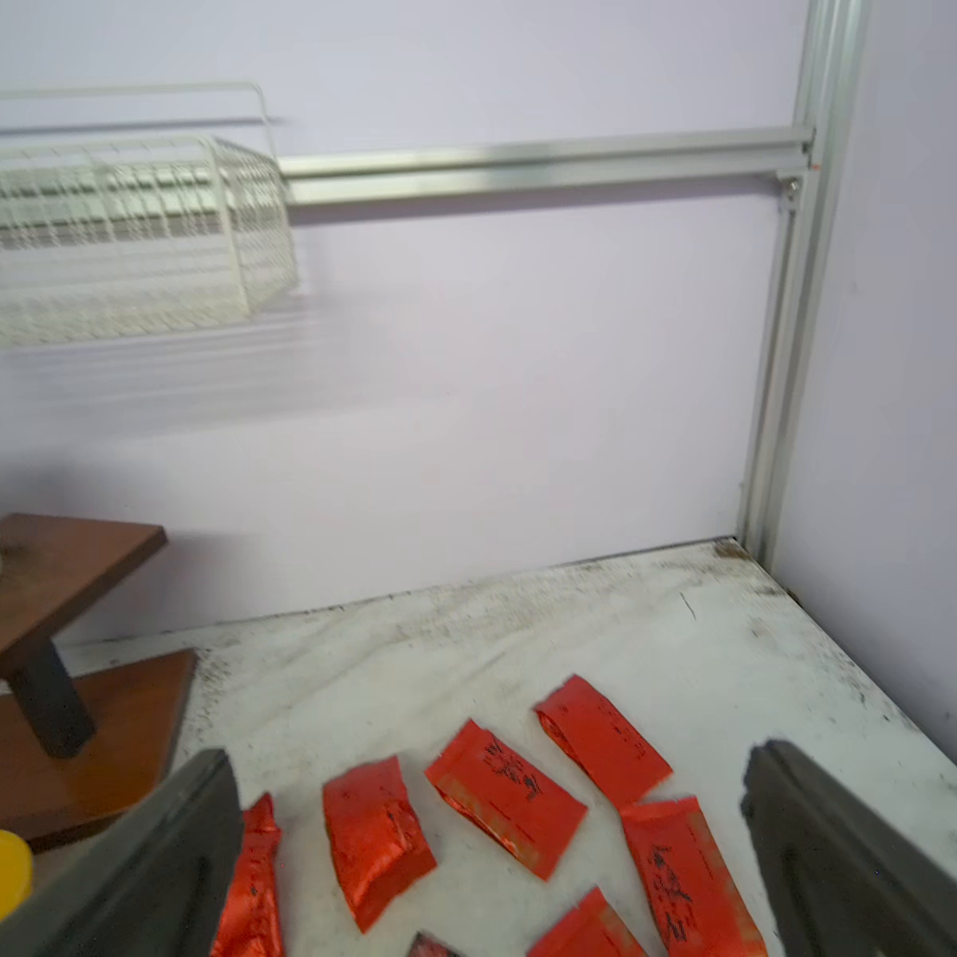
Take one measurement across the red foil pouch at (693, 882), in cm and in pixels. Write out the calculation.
Actual size: about 5.1 cm
Edges: (649, 901), (727, 868)
Size in the image = sqrt((727 - 649)^2 + (901 - 868)^2) = 85 px
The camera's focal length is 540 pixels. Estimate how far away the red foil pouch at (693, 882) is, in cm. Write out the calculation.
Depth = focal length * actual size / size in the image = 540 * 5.1 / 85 = 32.4 cm
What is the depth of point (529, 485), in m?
0.56
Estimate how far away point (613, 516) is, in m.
0.59
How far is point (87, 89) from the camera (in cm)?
36.7
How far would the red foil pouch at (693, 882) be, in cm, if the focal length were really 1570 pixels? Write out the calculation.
Depth = focal length * actual size / size in the image = 1570 * 5.1 / 85 = 94.2 cm
